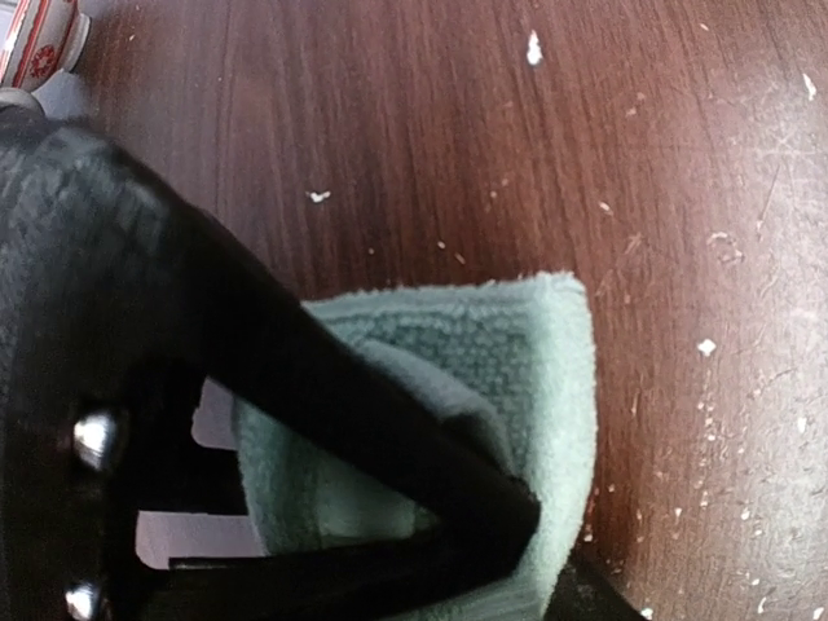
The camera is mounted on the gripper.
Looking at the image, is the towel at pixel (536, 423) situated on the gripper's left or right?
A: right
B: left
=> A
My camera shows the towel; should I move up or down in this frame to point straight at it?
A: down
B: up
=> B
